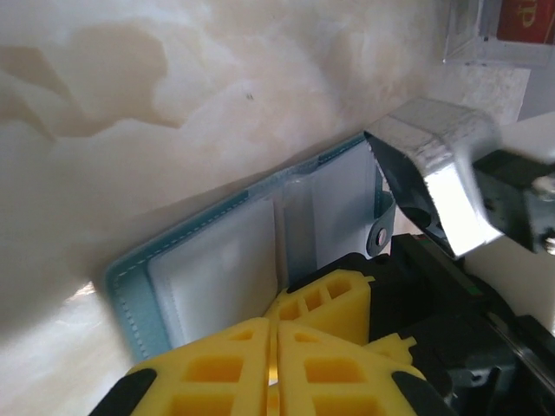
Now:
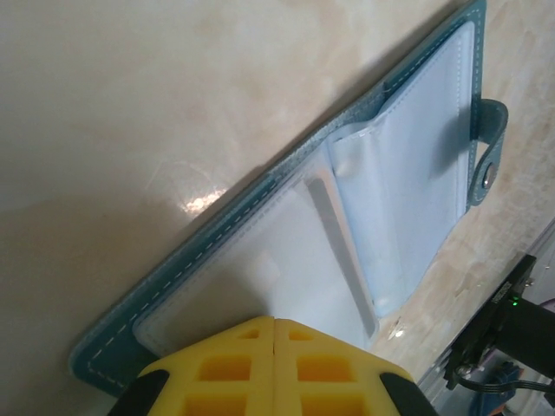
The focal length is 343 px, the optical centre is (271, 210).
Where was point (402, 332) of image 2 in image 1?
hidden
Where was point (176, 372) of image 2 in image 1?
on the gripper
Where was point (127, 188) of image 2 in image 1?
[149, 234]
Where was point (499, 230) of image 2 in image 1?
hidden
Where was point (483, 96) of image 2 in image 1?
[383, 189]
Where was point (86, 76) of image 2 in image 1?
[142, 173]
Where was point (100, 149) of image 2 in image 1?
[140, 211]
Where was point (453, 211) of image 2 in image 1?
hidden
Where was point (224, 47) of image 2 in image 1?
[213, 160]
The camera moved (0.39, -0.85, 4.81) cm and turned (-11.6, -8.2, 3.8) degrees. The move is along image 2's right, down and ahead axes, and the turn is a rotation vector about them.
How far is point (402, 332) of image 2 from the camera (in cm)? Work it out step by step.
Match in image 1: hidden, so can't triangulate
Depth ≈ 20.1 cm
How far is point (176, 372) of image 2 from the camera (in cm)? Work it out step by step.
Match in image 1: it moves with the camera, so can't triangulate
Depth ≈ 6.3 cm
